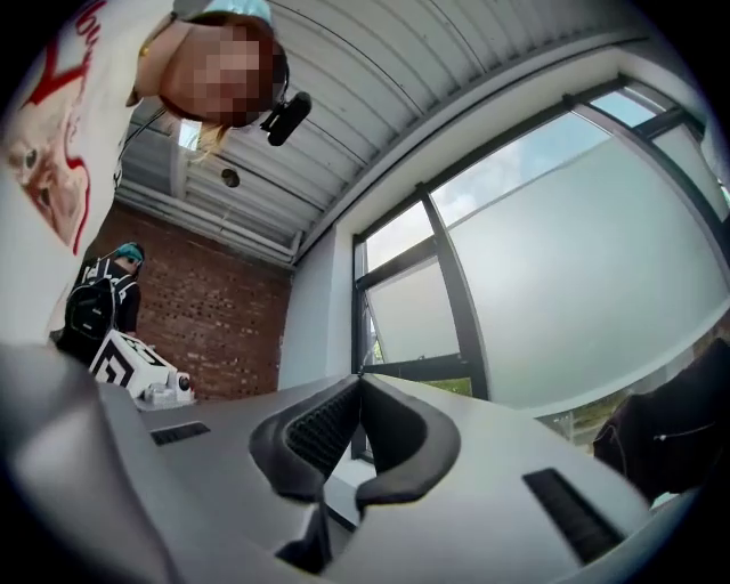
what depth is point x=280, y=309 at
2.21 metres
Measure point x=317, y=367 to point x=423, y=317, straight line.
0.90 metres
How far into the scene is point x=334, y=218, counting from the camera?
1.93 metres
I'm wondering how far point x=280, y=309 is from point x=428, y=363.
2.00 metres
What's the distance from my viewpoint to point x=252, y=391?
1.58 metres
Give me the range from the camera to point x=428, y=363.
0.92 metres
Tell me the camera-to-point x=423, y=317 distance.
1.16 metres
